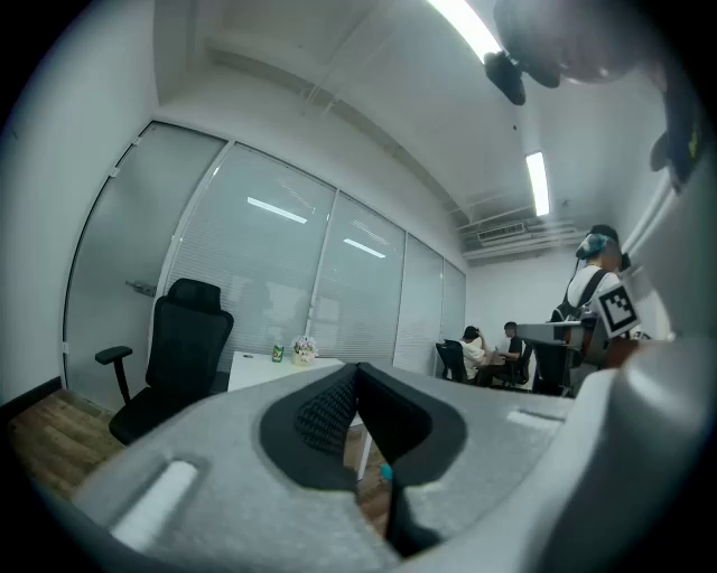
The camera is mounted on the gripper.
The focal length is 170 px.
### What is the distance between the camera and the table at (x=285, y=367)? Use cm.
89.1 centimeters

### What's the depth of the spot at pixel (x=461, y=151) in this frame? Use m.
1.844 meters

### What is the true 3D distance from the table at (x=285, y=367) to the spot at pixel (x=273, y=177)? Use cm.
148.1 centimeters

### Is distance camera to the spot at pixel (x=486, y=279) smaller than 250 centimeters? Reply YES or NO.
NO

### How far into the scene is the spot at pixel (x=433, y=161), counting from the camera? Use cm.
208.4 centimeters

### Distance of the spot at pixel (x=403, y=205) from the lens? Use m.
2.273 meters

